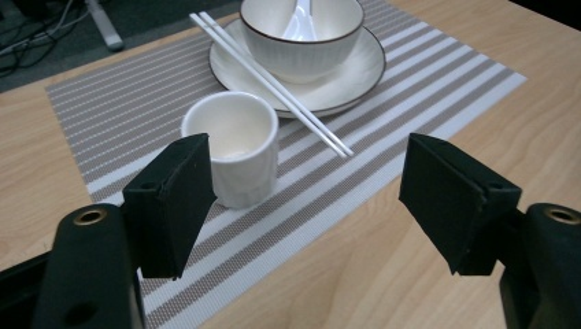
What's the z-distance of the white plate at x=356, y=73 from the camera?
32.0 cm
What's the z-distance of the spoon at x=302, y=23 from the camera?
30.4 cm
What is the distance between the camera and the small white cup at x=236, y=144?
24.7 cm
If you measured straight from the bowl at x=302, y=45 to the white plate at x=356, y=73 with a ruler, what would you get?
9.8 cm
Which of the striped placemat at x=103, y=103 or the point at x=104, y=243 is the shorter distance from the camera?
the point at x=104, y=243
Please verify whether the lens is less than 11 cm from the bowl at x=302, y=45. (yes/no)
no
